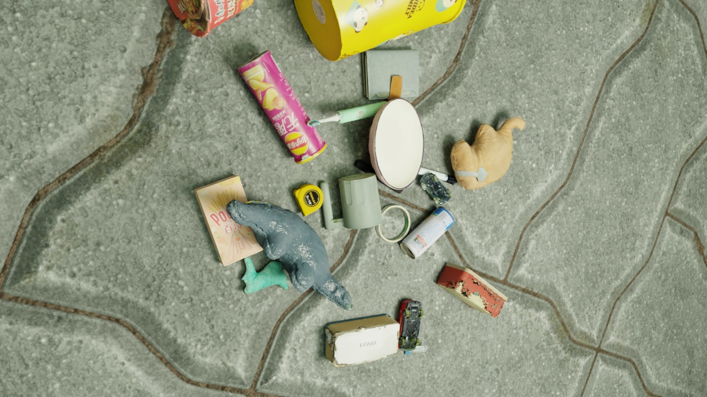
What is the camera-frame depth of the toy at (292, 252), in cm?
97.8
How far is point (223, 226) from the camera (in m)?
0.950
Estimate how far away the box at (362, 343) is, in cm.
113.2
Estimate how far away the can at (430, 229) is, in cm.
117.0
